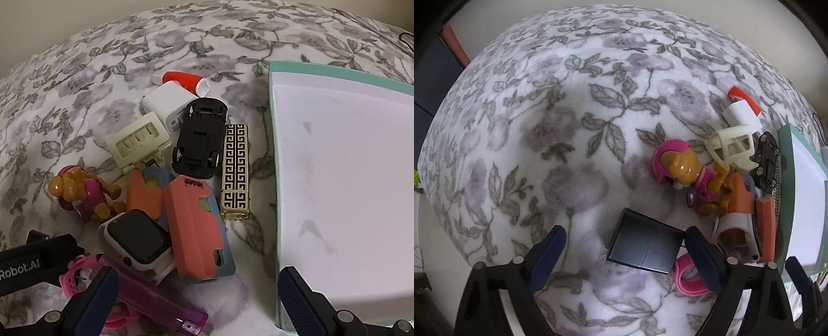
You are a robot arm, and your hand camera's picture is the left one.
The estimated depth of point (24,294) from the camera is 15 centimeters.
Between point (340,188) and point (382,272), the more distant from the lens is point (340,188).
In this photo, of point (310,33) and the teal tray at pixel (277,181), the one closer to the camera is the teal tray at pixel (277,181).
